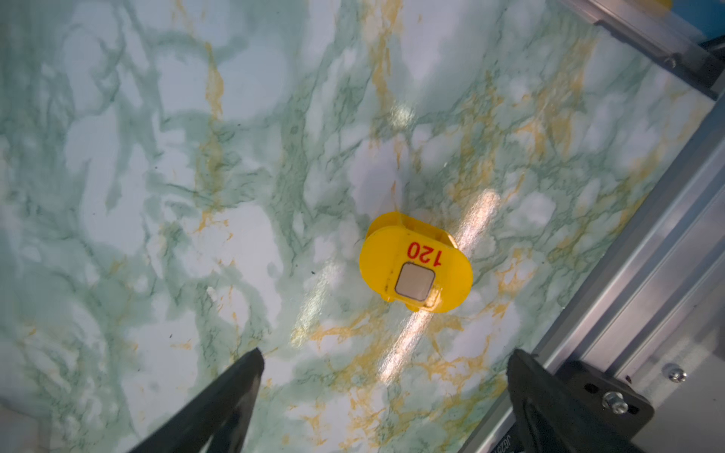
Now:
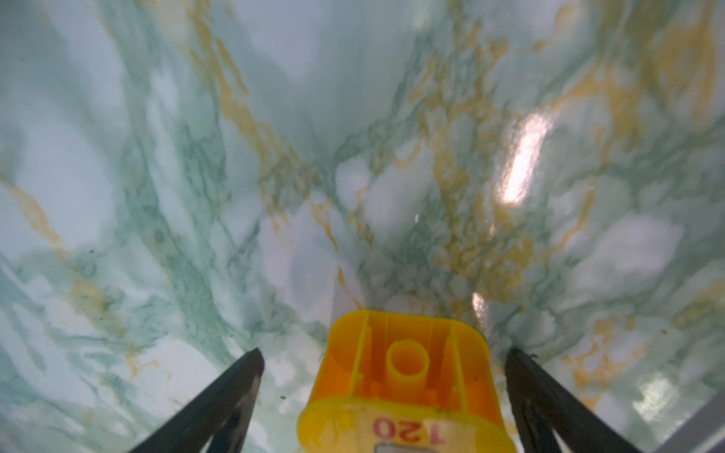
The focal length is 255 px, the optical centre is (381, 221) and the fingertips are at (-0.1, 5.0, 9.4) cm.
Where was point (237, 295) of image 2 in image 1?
[323, 183]
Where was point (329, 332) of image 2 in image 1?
[371, 223]
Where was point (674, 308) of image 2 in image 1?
[548, 249]
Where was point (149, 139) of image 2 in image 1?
[324, 76]
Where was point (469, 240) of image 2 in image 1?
[466, 184]
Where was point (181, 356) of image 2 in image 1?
[252, 221]
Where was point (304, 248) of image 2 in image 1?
[380, 164]
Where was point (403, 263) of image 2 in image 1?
[430, 188]
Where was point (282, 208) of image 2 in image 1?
[378, 137]
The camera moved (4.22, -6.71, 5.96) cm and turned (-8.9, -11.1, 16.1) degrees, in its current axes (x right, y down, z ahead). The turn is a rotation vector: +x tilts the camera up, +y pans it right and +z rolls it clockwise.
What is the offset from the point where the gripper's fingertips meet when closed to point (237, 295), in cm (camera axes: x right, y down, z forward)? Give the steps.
Match in image 1: (323, 183)
Lens distortion: small
Without the rotation = (323, 183) rotated by (8.9, 11.1, -16.1) degrees = (358, 154)
Shift in y = 154 - 295 = -141 px
Pixels from centre = 154 - 221 = -67 px
Depth = (focal length * move down - pixels from centre * move ahead) / shift = (255 * (-6.71) - (-67) * 5.96) / (-141) = (-1711.05 - (-399.32)) / (-141) = -1311.73 / (-141) = 9.3 cm
Right of the camera = (x - centre x) * depth / focal length = (237 - 381) * 9.3 / 255 = -5.3 cm
Down from the camera = (y - centre y) * depth / focal length = (295 - 221) * 9.3 / 255 = 2.7 cm
From the fingertips = (right, down, depth) - fingertips = (-5.3, 2.7, 9.3) - (-0.1, 5.0, 9.4) = (-5.2, -2.3, -0.1) cm
Between the fingers? no
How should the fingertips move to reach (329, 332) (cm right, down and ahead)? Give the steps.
Match in image 1: (371, 223)
Lens distortion: small
Without the rotation = (371, 223) rotated by (8.9, 11.1, -16.1) degrees = (416, 179)
Shift in y = 179 - 332 = -153 px
Pixels from centre = 179 - 221 = -42 px
Depth = (focal length * move down - pixels from centre * move ahead) / shift = (255 * (-6.71) - (-42) * 5.96) / (-153) = (-1711.05 - (-250.32)) / (-153) = -1460.73 / (-153) = 9.5 cm
Right of the camera ~ -2.0 cm
Down from the camera ~ 3.9 cm
From the fingertips = (right, down, depth) - fingertips = (-2.0, 3.9, 9.5) - (-0.1, 5.0, 9.4) = (-1.9, -1.1, 0.1) cm
Between the fingers? maybe
